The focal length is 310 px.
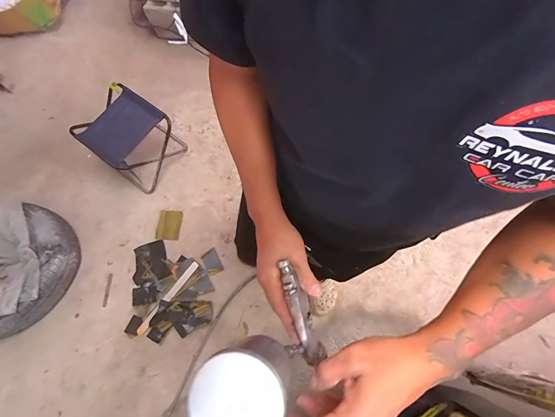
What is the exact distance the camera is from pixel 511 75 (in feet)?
0.517

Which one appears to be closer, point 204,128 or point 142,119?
point 142,119

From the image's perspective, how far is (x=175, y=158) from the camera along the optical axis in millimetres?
1536

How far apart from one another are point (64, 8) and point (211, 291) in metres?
2.191

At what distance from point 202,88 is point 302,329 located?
1601 millimetres

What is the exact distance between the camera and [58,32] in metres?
2.040

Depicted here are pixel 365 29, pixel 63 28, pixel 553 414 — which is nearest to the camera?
pixel 365 29

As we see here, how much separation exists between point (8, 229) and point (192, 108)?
97.6 centimetres

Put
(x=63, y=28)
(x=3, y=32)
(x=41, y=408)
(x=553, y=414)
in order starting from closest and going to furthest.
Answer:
(x=553, y=414) → (x=41, y=408) → (x=3, y=32) → (x=63, y=28)

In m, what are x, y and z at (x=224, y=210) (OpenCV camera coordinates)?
(-0.245, 0.010, 1.415)

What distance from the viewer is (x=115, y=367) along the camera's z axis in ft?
3.954

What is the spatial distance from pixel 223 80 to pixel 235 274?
1.052 m

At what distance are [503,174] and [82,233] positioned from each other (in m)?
1.610

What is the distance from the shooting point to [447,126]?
0.195m

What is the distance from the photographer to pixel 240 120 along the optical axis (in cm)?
38.6

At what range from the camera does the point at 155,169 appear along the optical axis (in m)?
1.508

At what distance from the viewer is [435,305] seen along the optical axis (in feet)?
3.773

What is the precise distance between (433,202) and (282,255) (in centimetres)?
19.2

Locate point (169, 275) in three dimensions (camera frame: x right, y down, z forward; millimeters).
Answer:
(-464, 288, 1312)

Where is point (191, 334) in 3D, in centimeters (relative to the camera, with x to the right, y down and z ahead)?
(-35.0, 51.5, 124.4)

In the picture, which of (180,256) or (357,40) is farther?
(180,256)

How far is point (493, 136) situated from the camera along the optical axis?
0.613 ft

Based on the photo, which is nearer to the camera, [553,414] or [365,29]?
[365,29]
